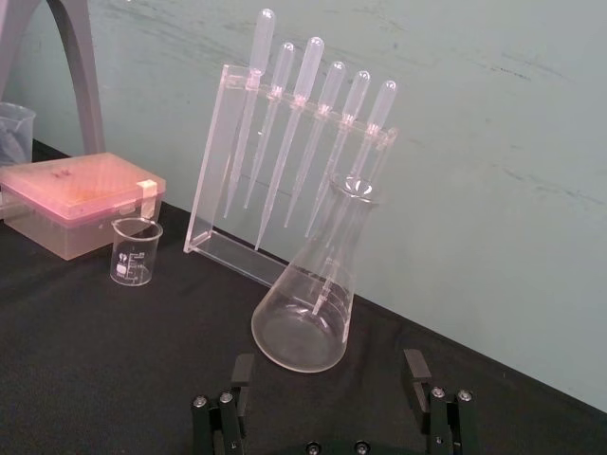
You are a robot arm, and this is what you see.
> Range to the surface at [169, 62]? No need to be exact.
Approximately 69 cm.
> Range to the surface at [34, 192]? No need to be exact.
Approximately 31 cm.
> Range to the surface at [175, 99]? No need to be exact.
Approximately 71 cm.
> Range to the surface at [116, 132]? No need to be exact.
Approximately 78 cm.
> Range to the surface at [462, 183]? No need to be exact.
Approximately 59 cm.
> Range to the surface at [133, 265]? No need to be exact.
Approximately 31 cm.
